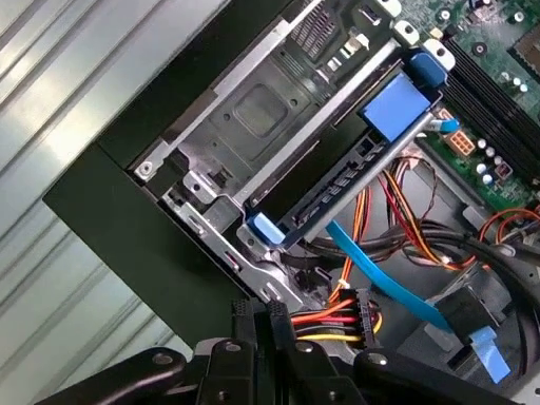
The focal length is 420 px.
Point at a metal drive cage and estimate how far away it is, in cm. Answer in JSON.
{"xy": [257, 111], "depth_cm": 34.7}
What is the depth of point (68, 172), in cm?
18.1
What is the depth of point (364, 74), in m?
0.196
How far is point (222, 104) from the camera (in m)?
0.346
